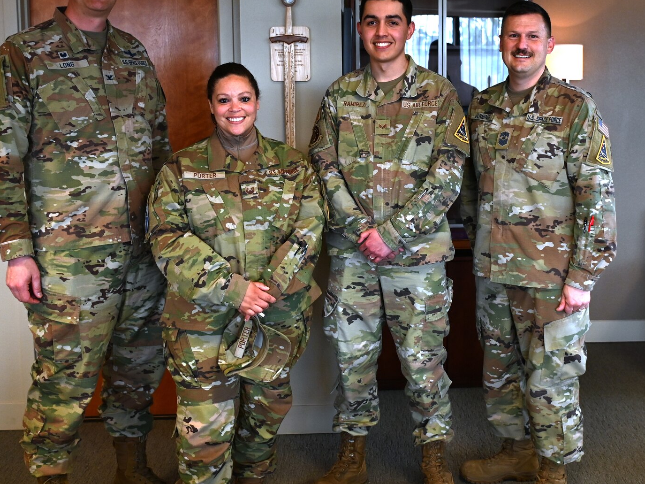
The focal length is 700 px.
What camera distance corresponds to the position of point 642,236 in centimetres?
443

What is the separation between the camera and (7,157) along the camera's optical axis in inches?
80.3

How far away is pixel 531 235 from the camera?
238cm

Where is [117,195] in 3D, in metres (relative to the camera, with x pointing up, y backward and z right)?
(0.15, -2.21, -0.66)

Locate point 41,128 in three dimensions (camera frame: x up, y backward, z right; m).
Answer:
(0.35, -2.13, -0.87)

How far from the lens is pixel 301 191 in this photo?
7.42ft

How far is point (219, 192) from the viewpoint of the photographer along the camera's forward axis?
2168 millimetres

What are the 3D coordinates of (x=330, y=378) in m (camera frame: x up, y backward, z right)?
(-0.60, -3.08, 0.03)

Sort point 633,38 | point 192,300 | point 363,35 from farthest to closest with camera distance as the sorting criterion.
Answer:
point 633,38, point 363,35, point 192,300

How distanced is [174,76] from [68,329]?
1449 mm

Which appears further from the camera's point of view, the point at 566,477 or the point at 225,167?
the point at 566,477

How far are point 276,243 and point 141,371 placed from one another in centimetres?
70

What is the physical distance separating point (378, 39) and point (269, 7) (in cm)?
72

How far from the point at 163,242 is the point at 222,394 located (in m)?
0.51

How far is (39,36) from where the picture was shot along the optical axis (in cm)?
215

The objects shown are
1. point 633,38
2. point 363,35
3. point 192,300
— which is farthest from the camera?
point 633,38

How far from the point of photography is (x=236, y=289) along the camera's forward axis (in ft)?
6.77

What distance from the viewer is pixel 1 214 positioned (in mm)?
2037

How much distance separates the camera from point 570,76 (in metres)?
4.02

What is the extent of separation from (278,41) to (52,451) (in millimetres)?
1783

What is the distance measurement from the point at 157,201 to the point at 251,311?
0.46m

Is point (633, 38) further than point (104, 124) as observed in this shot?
Yes
